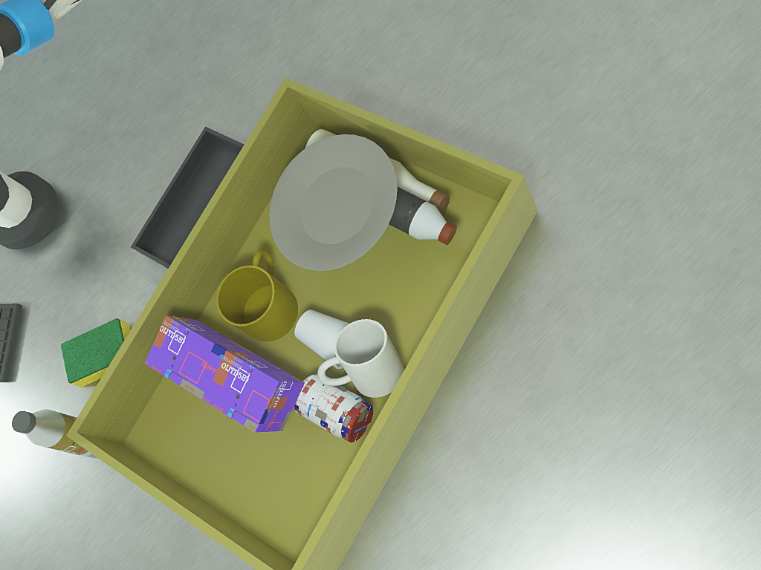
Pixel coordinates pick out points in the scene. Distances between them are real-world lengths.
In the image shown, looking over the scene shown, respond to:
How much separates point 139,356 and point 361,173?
1.358 ft

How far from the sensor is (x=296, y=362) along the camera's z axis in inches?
52.88

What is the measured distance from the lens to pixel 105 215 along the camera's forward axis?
1535mm

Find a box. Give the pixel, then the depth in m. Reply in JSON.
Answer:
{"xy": [224, 374], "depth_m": 1.225}

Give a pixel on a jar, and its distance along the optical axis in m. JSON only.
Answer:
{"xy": [334, 409], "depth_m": 1.236}

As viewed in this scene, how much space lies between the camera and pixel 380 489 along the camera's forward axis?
4.089ft

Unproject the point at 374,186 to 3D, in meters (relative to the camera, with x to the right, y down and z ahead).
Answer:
(-0.008, -0.136, 1.275)

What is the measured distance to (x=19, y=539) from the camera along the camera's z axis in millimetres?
1395

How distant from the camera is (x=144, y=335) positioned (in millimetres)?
1319

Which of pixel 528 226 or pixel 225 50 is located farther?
pixel 225 50

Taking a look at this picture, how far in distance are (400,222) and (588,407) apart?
1.159ft

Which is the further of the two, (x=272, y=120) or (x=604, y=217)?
(x=272, y=120)

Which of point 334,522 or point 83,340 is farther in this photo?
point 83,340

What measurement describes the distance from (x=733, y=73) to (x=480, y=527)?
71.1cm

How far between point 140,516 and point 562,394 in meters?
0.632

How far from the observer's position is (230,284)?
133.6 cm

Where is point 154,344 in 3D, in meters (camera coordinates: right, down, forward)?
(-0.312, 0.082, 1.277)

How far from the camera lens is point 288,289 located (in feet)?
4.485

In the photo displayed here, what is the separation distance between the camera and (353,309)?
1.342 metres
